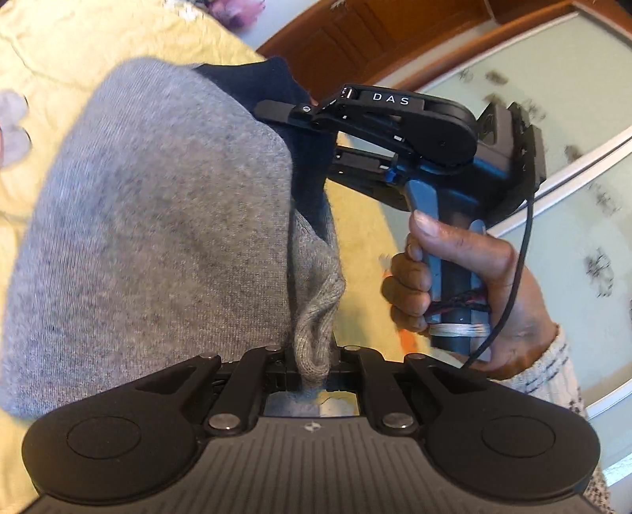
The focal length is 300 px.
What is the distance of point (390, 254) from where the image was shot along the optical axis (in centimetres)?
54.5

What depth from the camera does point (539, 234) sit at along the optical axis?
0.742 meters

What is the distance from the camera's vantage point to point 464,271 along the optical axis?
0.183 meters

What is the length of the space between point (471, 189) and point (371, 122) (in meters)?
0.082

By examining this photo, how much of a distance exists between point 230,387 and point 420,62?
2.723 meters

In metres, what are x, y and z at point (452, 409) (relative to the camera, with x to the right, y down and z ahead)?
(0.034, 0.035, 0.061)

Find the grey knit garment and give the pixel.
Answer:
(158, 222)

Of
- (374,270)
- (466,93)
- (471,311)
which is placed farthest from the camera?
(466,93)

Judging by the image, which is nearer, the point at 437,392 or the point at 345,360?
the point at 437,392

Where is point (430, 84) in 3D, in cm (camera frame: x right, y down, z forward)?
(56.6, -86.6, 115.6)

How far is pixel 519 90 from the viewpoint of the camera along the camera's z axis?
85.6cm

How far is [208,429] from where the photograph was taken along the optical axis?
57 mm

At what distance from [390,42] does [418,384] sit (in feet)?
8.588

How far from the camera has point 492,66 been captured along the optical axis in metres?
0.959

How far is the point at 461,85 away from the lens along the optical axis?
1.050 m

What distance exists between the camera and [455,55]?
104.3 centimetres

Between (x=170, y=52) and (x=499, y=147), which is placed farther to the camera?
(x=170, y=52)

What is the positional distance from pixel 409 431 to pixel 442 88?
148.1 centimetres
